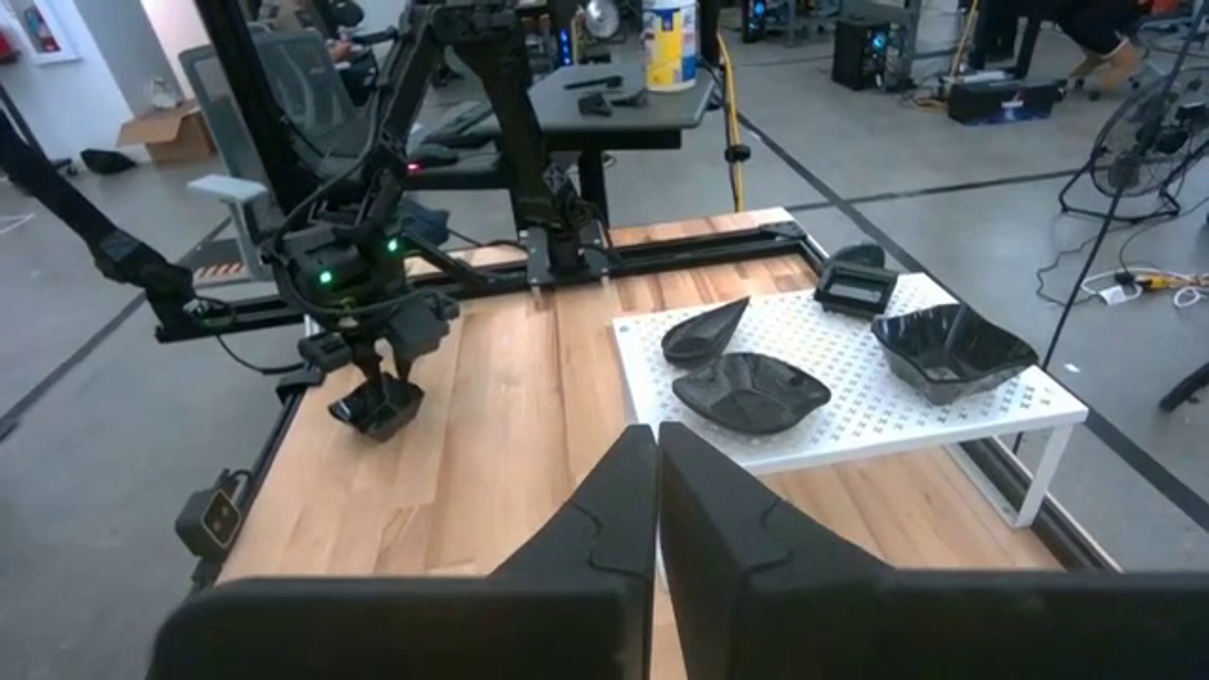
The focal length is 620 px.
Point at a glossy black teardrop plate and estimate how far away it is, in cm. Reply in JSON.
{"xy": [749, 393], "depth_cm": 44.4}
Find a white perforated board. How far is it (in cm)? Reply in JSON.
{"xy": [879, 418], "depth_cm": 45.0}
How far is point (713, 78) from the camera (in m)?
1.36
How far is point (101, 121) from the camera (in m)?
4.60
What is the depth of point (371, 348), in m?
0.65
